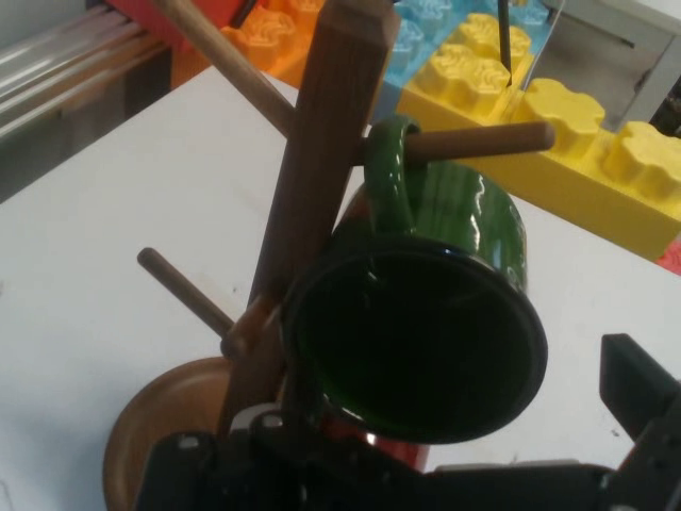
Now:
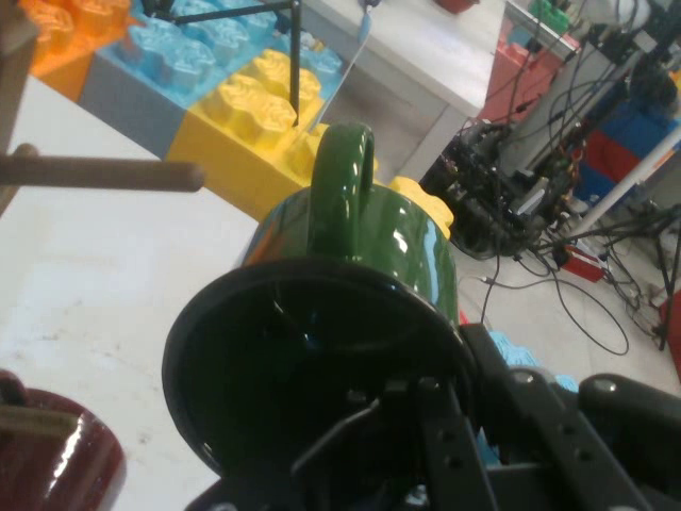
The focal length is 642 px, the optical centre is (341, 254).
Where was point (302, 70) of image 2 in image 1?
[511, 27]
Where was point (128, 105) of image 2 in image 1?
hidden
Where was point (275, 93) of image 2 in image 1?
[485, 56]
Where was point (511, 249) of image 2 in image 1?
out of view
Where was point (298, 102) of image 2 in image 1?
[510, 61]
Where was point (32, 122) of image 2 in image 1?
hidden
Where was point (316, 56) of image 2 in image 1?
[521, 11]
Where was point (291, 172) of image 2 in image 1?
hidden
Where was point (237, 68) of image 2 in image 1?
[444, 38]
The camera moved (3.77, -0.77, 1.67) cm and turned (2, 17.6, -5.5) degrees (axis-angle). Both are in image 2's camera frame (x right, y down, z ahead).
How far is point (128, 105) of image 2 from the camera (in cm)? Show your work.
Same point in image 1: hidden, so can't triangulate
Depth by eye ≈ 88.1 cm
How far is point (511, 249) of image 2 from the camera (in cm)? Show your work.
Same point in image 1: out of view, so can't triangulate
Depth by eye ≈ 205.9 cm
